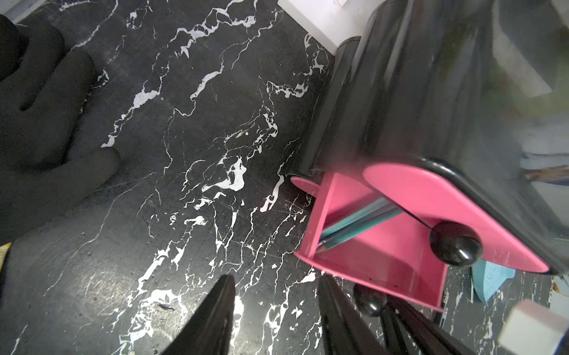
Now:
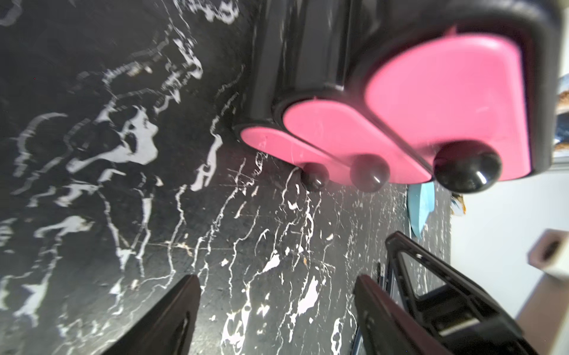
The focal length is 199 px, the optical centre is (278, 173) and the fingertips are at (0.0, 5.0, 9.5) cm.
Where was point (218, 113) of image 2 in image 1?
[284, 160]
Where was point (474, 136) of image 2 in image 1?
[460, 221]
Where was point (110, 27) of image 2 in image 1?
[231, 111]
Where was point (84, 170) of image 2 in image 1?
[208, 191]
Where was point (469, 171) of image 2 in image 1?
[456, 245]
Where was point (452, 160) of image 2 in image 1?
[441, 234]
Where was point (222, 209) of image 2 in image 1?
[277, 227]
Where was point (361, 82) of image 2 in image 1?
[361, 170]
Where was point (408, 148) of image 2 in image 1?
[414, 215]
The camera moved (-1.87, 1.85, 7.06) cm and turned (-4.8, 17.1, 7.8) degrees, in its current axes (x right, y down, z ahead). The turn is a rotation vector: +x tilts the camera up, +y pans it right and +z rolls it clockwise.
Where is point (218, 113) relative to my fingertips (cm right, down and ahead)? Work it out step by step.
In image 1: (284, 160)
Lens distortion: small, but non-square pixels can throw off triangulation
Estimated depth ~ 18.6 cm
Right of the camera ~ -5.6 cm
Down from the camera ~ -5.2 cm
From the fingertips = (right, down, depth) - fingertips = (-5.6, -5.2, 18.6) - (0.0, 5.0, 9.5) = (-5.6, -10.2, 9.1) cm
Between the fingers? no
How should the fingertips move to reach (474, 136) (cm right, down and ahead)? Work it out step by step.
In image 1: (460, 221)
Lens distortion: small
Corrected for the turn = (460, 221) rotated by (4.8, -17.1, -7.8) degrees = (374, 180)
Disparity in x = 374 - 474 = -100 px
Pixels from centre = 374 - 278 = 96 px
Depth = (focal length * move right - pixels from centre * move ahead) / disparity = (199 * (-1.87) - 96 * 7.06) / (-100) = (-372.13 - 677.76) / (-100) = -1049.89 / (-100) = 10.5 cm
Right of the camera ~ 10.4 cm
Down from the camera ~ -1.8 cm
From the fingertips = (right, down, depth) - fingertips = (10.4, -1.8, 10.5) - (0.0, 5.0, 9.5) = (10.4, -6.8, 1.0) cm
Between the fingers? no
